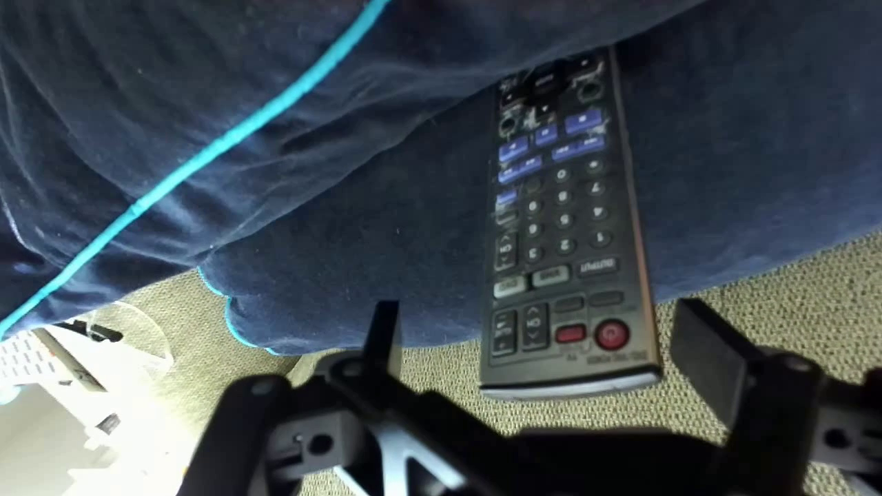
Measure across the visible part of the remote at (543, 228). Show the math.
Physical size ≈ 5.0 cm
Edges: (488, 237), (637, 215)
Size in pixels = √((637 - 488)² + (237 - 215)²) = 151 px
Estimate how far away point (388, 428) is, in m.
0.092
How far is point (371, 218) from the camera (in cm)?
24.8
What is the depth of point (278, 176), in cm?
17.6
